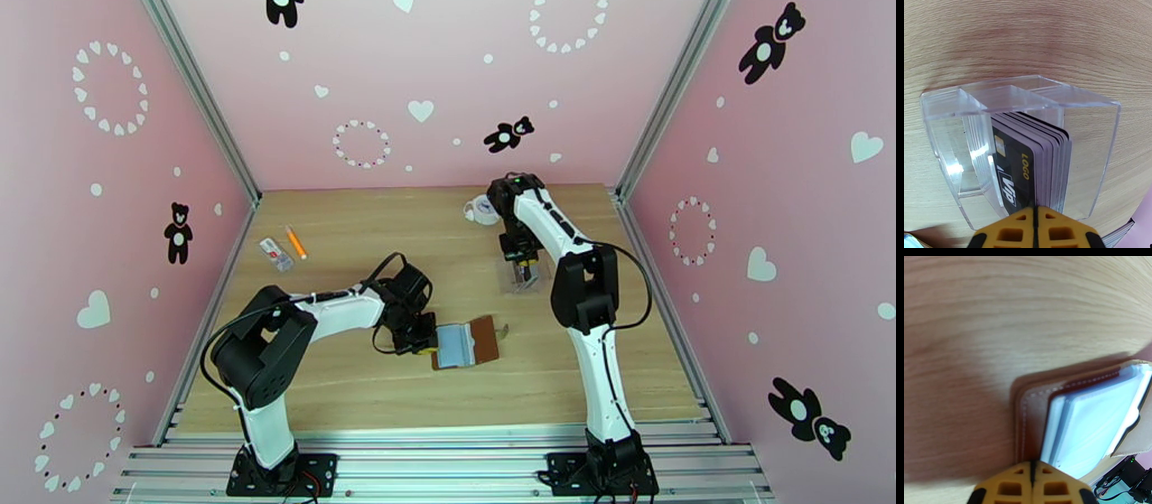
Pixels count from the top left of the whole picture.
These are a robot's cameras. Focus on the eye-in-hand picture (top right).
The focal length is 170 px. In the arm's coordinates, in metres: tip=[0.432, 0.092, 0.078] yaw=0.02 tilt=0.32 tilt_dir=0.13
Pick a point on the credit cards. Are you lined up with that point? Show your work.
Credit cards: at (1020, 163)
Going straight down, the gripper lands at: (1011, 152)
Offset right in the image ~ -0.004 m
Offset up in the image ~ 0.031 m (measured parallel to the ground, though from here the point appears below the landing spot)
Image right, in the arm's axes = (cos(yaw), sin(yaw)) = (cos(0.02), sin(0.02)) = (1.000, 0.020)
Image up, in the arm's axes = (-sin(yaw), cos(yaw)) = (-0.020, 1.000)
Move = offset right * image right + offset up * image up = -0.004 * (1.000, 0.020) + 0.031 * (-0.020, 1.000) = (-0.005, 0.031) m
Target = tip + move = (0.432, 0.092) + (-0.005, 0.031) = (0.427, 0.123) m
Length of the move = sqrt((-0.005)**2 + 0.031**2) = 0.031 m
Lined up (within 0.02 m)? 0.031 >= 0.02, so no
